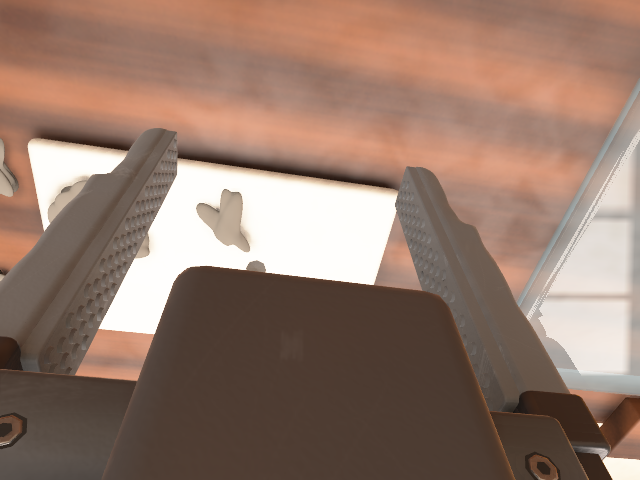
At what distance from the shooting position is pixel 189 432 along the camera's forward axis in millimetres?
34

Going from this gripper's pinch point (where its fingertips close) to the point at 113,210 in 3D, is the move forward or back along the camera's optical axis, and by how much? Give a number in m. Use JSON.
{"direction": "back", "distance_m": 0.055}

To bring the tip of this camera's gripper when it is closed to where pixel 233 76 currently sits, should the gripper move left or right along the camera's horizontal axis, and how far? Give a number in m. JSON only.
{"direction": "left", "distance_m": 0.029}

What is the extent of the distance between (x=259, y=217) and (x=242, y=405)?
0.202 meters

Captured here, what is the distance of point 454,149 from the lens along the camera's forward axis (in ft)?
0.749

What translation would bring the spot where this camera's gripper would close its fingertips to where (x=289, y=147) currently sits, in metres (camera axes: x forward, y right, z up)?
(0.059, -0.005, 0.020)

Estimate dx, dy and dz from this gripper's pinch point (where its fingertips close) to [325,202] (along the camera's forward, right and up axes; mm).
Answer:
(65, 13, -6)

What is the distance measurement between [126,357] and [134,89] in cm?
18.2

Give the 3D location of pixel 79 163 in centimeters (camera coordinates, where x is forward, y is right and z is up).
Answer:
(21.6, -11.3, 3.6)

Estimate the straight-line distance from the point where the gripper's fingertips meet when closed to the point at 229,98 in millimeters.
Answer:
67

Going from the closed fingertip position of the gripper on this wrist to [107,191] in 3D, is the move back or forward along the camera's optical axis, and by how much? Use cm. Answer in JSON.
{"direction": "back", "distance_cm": 4.9}

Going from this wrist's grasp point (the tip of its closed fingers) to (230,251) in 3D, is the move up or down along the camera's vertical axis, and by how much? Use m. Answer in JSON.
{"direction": "down", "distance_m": 0.032}

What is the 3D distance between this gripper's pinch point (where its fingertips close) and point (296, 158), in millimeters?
64

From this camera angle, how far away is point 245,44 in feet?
0.650

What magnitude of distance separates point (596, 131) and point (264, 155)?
163mm

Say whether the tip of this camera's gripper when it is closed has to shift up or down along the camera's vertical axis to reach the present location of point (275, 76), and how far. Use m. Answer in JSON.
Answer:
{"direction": "up", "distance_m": 0.048}

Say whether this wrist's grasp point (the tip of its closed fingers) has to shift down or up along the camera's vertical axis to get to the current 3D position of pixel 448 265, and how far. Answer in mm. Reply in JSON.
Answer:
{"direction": "down", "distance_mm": 32}

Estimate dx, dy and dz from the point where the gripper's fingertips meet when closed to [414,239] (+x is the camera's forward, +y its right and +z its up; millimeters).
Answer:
(-20, 40, -25)

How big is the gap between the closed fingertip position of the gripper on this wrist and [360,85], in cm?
6.8

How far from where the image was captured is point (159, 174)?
13.8 centimetres
